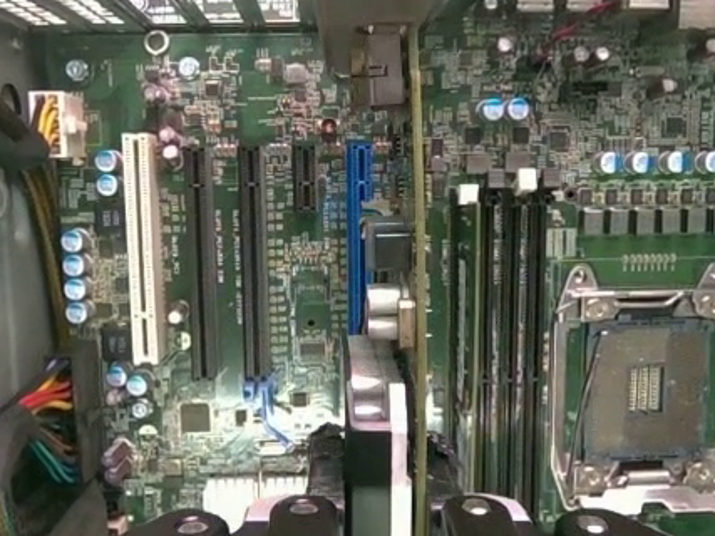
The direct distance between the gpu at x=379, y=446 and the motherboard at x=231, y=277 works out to 14.3 cm.
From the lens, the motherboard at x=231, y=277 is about 25.5 cm away.
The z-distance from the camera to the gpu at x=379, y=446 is 12.6 cm.
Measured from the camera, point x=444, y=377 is 26.4 cm away.
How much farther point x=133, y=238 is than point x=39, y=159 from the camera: 3.6 cm.
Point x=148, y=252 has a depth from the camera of 24.1 cm.
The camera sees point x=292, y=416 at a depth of 26.4 cm.
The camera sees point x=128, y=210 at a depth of 23.9 cm.
